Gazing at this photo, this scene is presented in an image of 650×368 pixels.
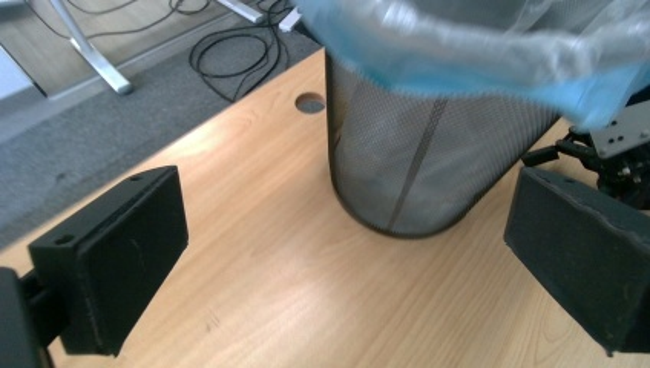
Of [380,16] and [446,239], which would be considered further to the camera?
[446,239]

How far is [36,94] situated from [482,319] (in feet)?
5.750

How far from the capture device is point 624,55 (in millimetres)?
168

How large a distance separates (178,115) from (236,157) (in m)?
1.037

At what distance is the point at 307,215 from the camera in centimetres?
41.5

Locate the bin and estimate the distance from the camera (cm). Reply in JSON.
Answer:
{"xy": [417, 154], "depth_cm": 27.1}

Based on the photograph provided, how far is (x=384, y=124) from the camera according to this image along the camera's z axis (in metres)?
0.267

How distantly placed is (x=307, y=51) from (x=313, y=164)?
128.8 cm

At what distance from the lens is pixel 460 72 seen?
0.169 meters

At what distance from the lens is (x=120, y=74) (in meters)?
1.432

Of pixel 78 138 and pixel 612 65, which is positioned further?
pixel 78 138

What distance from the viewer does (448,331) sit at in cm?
34.1

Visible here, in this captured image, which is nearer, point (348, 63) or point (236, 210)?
point (348, 63)

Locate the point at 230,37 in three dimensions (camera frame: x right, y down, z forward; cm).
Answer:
(-46.5, -73.3, 166.0)

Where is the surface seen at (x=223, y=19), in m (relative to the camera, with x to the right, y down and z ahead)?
(-0.531, -0.870, 1.748)

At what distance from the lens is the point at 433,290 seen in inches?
14.36

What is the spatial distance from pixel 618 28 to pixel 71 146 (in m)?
1.566

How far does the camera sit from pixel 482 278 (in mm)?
373
